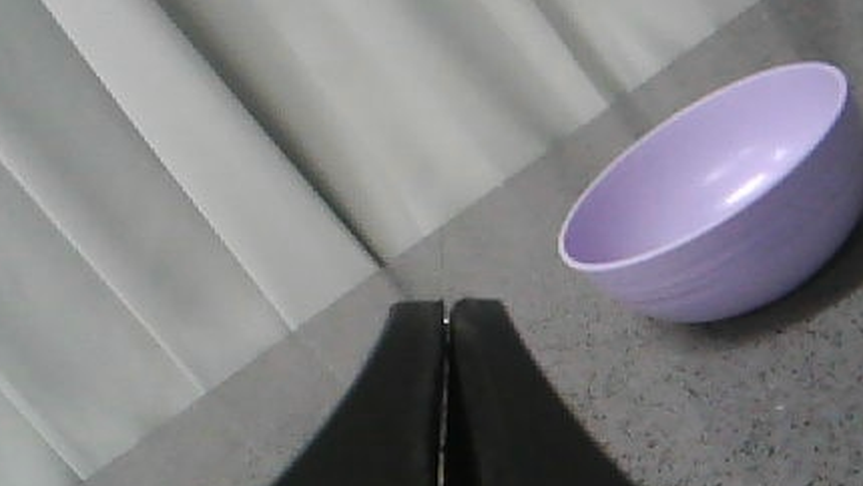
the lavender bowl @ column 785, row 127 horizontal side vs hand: right
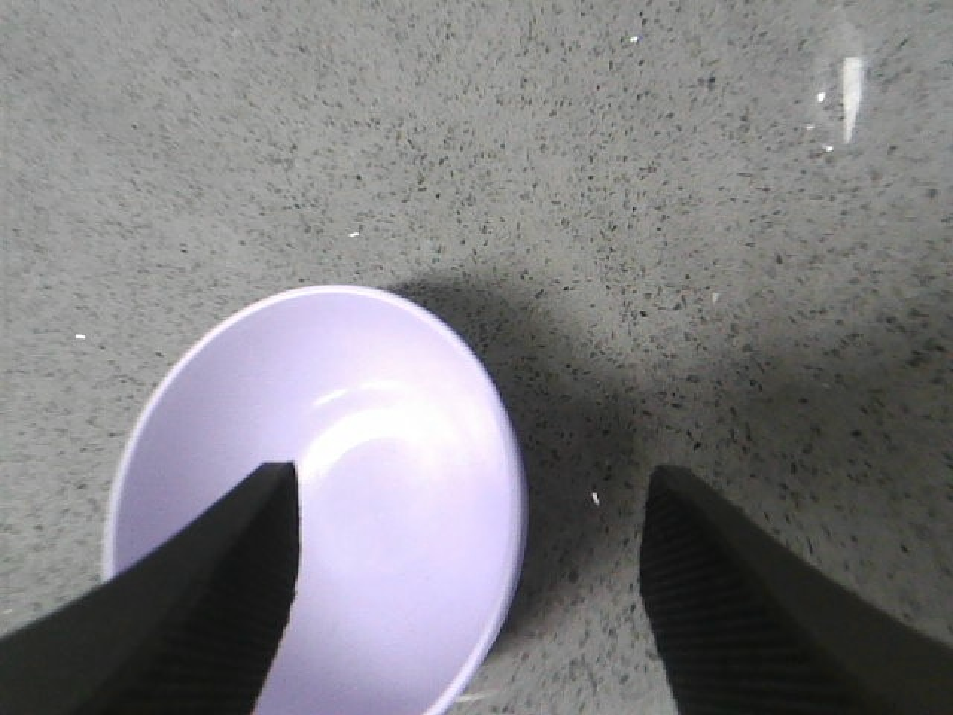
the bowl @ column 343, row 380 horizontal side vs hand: left
